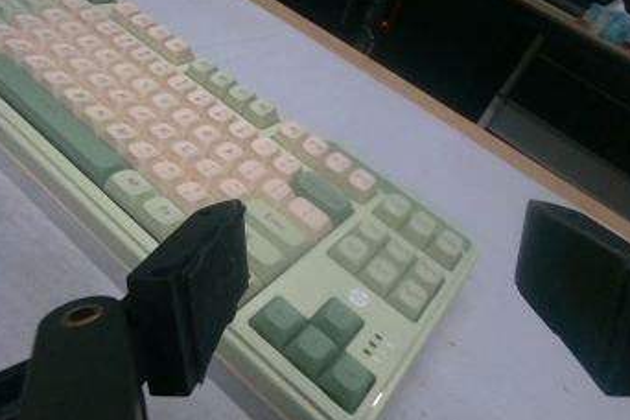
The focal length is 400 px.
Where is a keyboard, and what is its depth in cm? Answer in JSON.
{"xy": [122, 116], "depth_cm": 22.8}
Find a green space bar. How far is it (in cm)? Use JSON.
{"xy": [74, 139], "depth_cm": 20.0}
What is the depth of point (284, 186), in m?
0.225
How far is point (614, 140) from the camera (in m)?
1.446
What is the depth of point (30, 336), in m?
0.157
